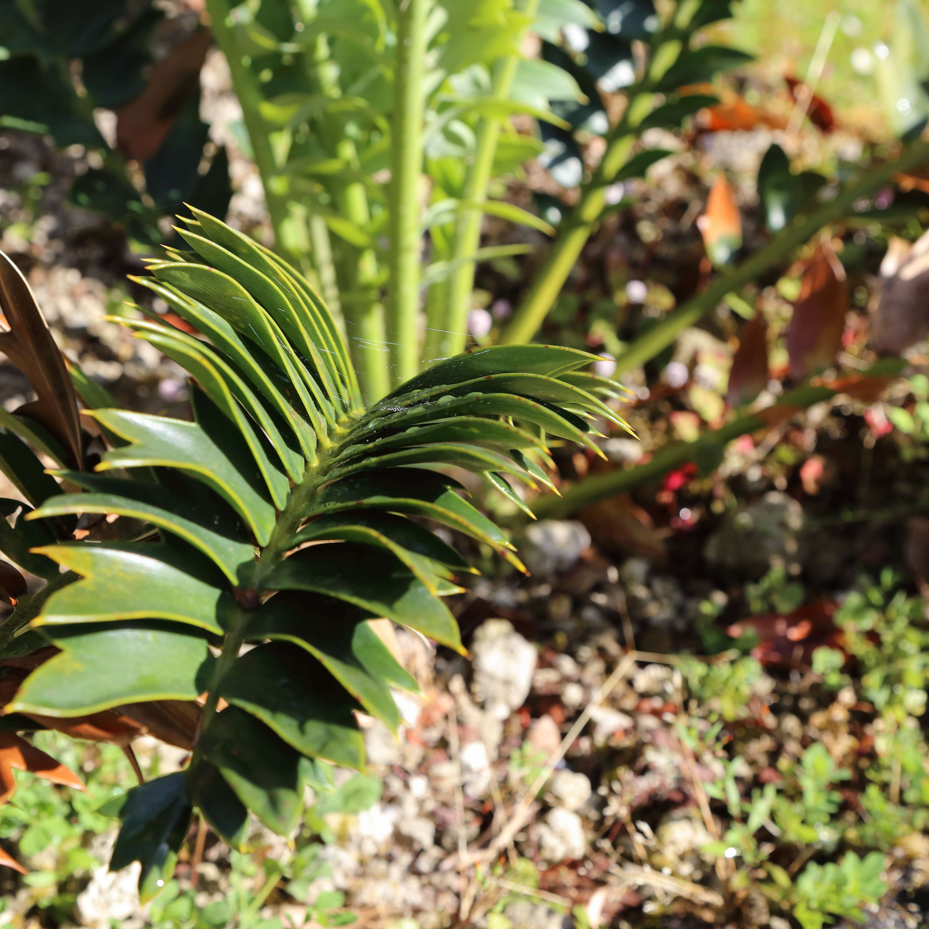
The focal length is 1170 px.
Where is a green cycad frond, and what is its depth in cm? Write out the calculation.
Location: (293, 524)
Opposite edges: (115, 863), (476, 352)
Size in the image = √((476 - 115)² + (863 - 352)²) = 626 px
Physical size ≈ 25.2 cm
Distance from the camera = focal length · physical size / size in the image = 1170 · 25.2 / 626 = 47.1 cm
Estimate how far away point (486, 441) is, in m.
0.48
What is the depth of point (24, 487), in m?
0.58
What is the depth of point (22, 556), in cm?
55.7
